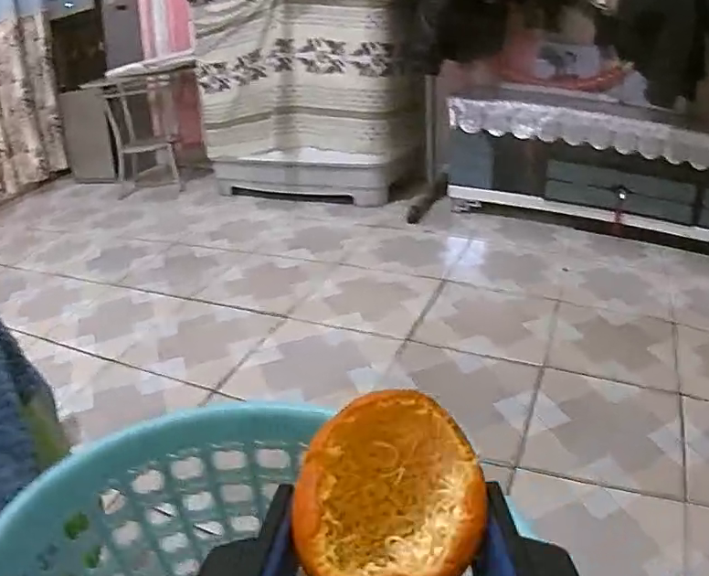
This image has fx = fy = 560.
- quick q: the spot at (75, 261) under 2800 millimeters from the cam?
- Yes.
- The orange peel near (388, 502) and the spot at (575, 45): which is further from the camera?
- The spot at (575, 45).
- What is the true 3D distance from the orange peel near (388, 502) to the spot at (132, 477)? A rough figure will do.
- 213 millimeters.
